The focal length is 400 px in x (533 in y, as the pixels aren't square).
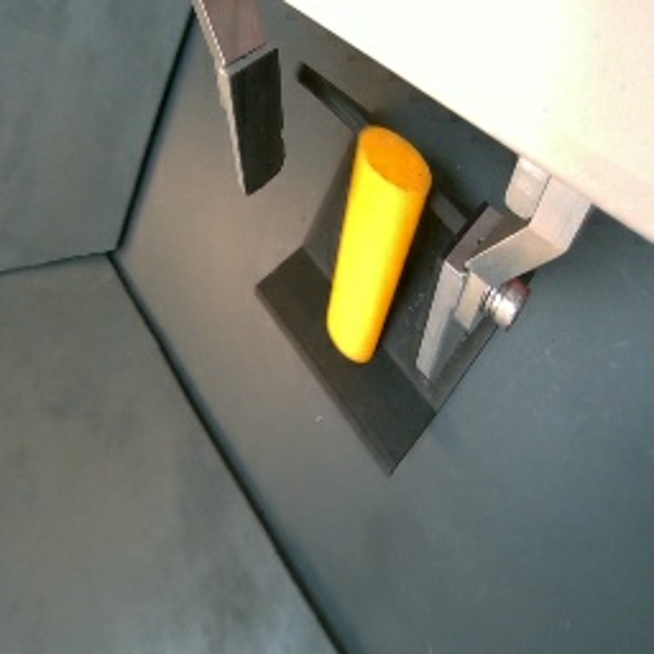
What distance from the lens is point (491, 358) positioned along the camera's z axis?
0.716ft

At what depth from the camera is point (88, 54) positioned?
0.314 m

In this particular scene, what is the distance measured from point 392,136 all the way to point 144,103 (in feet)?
0.835

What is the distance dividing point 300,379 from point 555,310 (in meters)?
0.163

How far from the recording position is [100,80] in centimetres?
32.2

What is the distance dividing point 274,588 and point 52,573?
16.7 centimetres

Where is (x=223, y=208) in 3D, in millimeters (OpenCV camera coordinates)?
(-76, -70, 314)

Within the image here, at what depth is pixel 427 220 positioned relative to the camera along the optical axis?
22.4cm

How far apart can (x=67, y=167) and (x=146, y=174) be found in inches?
2.65

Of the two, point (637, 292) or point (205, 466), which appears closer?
point (637, 292)

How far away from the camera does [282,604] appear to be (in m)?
0.287

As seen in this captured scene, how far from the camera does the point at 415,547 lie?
0.823 ft

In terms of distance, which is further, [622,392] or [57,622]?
[57,622]

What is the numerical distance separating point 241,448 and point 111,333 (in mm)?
152

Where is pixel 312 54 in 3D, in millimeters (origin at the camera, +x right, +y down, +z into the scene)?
(-4, -134, 261)

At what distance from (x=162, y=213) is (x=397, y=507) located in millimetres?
268

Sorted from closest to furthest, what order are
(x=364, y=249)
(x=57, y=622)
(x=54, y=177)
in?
(x=364, y=249), (x=57, y=622), (x=54, y=177)

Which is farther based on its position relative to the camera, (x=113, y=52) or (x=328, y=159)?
(x=113, y=52)

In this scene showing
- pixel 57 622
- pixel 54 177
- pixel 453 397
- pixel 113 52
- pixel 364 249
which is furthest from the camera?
pixel 54 177

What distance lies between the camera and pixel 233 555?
11.76 inches

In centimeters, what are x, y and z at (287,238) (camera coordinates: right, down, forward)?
(-2.3, -4.7, 28.4)

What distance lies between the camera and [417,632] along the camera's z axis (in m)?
0.254

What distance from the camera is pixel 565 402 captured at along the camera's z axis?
0.201 metres
